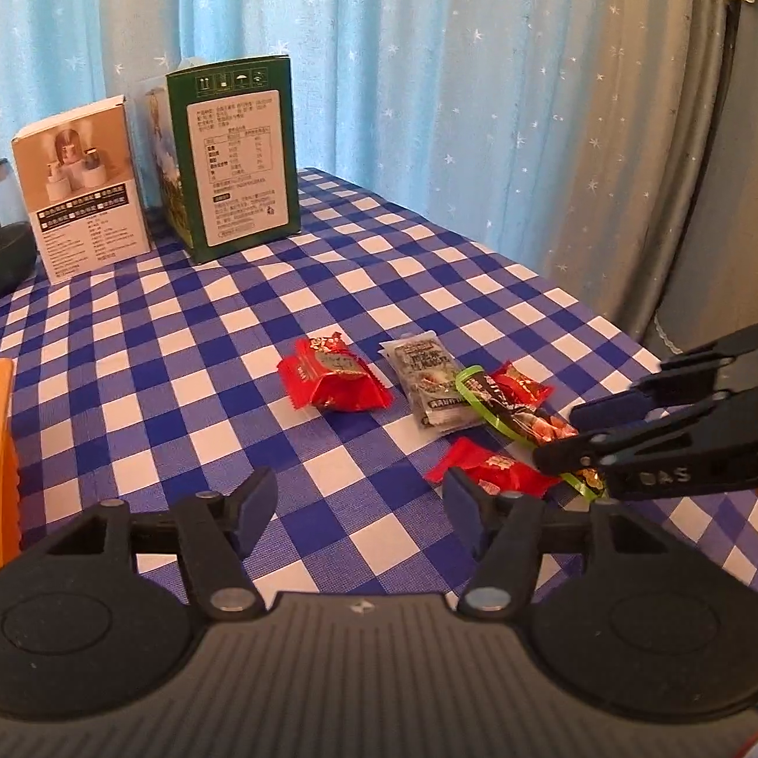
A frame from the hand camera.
> If the picture stays fixed, which way must the frame move to put the green box at x=221, y=122 in the centre, right or left?
left
> Scanning this image right to left, as in Arabic, would you reach the green box at x=221, y=122 before or after the centre?
after
